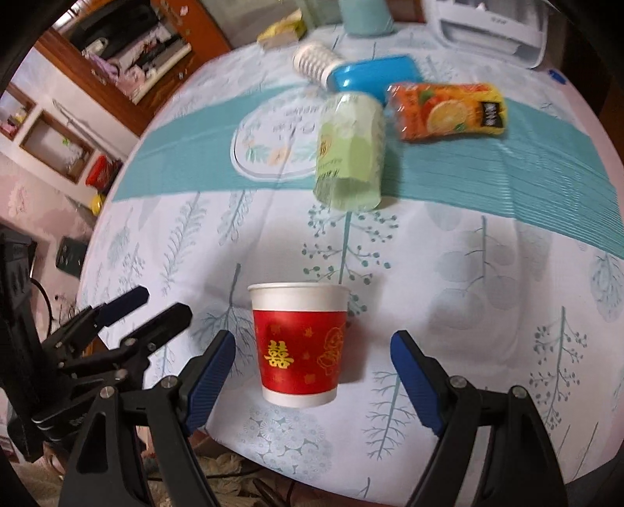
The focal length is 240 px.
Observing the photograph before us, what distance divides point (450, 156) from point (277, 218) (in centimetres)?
19.2

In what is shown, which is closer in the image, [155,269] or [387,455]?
[387,455]

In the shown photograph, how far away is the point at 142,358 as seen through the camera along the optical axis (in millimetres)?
97

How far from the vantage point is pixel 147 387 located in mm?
230

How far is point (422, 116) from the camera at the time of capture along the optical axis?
16.8 cm

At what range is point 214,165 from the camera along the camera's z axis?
29.6 cm

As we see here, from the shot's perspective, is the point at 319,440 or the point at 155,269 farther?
the point at 155,269

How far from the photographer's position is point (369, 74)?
0.647ft

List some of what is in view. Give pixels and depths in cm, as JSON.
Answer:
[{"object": "red paper cup", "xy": [298, 345], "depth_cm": 13.0}]

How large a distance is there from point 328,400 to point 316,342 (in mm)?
43

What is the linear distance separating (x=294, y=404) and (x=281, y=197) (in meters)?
0.19

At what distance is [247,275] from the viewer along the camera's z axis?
0.739 ft

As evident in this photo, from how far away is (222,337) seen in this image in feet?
0.35

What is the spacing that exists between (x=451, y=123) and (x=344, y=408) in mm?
272

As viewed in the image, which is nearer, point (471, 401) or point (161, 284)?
point (471, 401)

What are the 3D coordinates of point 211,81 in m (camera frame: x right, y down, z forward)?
(-0.267, -0.494, 0.440)

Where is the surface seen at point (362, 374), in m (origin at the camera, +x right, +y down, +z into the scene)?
(0.038, 0.082, 0.170)

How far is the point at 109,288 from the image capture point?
313 millimetres
